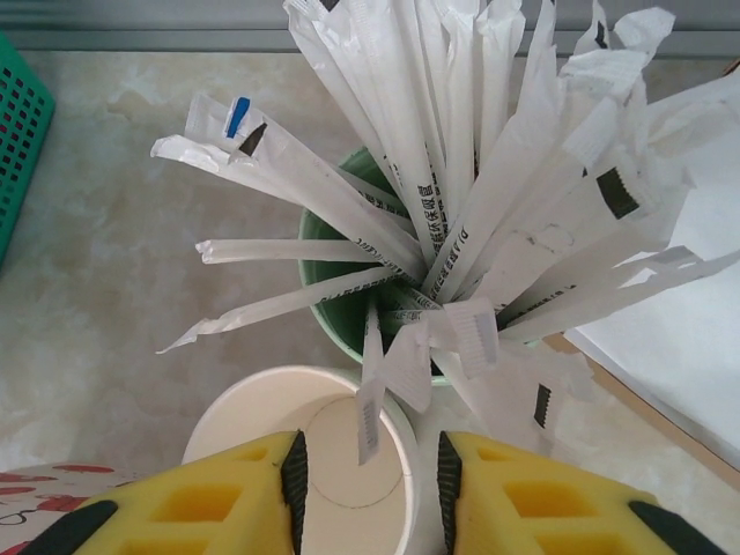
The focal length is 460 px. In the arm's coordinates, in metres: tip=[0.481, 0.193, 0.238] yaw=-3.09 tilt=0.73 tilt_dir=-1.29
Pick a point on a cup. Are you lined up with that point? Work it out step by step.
Cup: pixel (345, 526)
Going straight down, the gripper lands at: (436, 417)
Error right in the image ≈ -0.047 m
Error up in the image ≈ -0.056 m
Image right, in the arm's axes = (cos(yaw), sin(yaw)) = (cos(-3.09), sin(-3.09)) = (-0.999, -0.052)
Image up, in the arm's axes = (-sin(yaw), cos(yaw)) = (0.052, -0.999)
Move = error right · image right + error up · image up = -0.047 · (-0.999, -0.052) + (-0.056) · (0.052, -0.999) = (0.044, 0.058) m
New position = tip + move = (0.481, 0.193) + (0.044, 0.058) = (0.525, 0.251) m
Length of the move = √(0.044² + 0.058²) = 0.073 m
Lined up (within 0.02 m)? 0.073 ≥ 0.02, so no
